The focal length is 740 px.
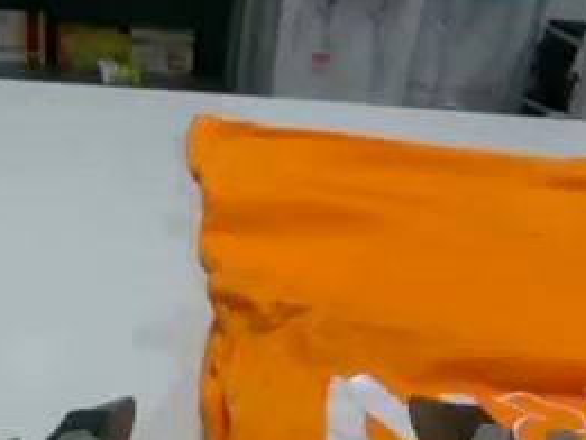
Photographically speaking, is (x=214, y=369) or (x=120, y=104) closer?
(x=214, y=369)

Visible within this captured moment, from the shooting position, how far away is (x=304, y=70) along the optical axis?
156.9 centimetres

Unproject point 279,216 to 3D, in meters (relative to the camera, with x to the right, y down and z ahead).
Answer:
(-0.008, -0.002, 0.385)

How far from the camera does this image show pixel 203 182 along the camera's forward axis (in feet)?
1.352

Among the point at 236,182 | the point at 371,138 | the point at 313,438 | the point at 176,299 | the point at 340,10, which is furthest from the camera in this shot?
the point at 340,10

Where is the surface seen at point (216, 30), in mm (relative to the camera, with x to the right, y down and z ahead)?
(-194, -470, 1835)

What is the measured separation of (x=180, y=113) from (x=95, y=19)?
137.8cm

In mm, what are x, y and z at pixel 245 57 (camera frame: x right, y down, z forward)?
(-116, -385, 1756)

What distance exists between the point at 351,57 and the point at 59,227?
1.295m

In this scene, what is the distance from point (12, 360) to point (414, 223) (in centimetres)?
22.8

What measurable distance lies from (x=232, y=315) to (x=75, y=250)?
89 mm

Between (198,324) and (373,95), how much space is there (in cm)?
138.3

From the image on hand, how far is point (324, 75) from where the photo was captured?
1.589 meters

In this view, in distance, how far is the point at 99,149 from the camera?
1.474 feet

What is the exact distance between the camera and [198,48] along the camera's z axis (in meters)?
1.830

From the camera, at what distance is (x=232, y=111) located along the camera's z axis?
543 millimetres

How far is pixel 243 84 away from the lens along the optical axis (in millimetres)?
1758

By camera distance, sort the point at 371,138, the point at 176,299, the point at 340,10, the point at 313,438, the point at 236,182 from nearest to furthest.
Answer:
the point at 313,438
the point at 176,299
the point at 236,182
the point at 371,138
the point at 340,10

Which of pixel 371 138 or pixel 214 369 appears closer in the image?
pixel 214 369

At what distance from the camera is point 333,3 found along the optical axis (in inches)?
59.53

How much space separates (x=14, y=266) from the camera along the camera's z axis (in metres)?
0.321

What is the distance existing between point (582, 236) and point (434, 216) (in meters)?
0.085

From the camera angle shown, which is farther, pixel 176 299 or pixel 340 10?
pixel 340 10
